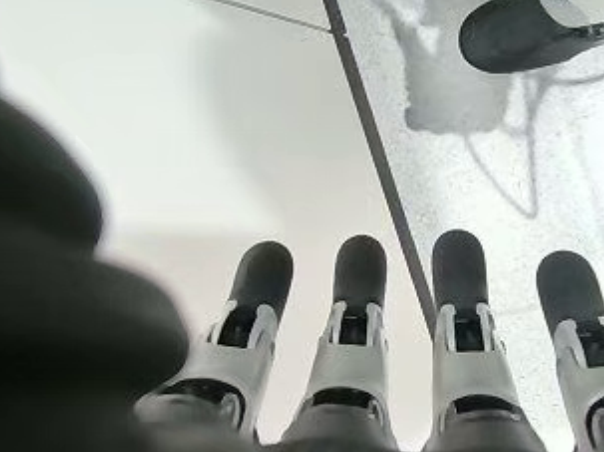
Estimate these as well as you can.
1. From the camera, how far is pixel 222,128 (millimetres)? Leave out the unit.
347
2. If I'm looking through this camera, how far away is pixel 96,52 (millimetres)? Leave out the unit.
283
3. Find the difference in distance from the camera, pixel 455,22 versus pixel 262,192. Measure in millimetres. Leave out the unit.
184
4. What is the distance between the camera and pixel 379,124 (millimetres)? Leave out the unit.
588
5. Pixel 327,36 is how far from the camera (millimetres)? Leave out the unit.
509
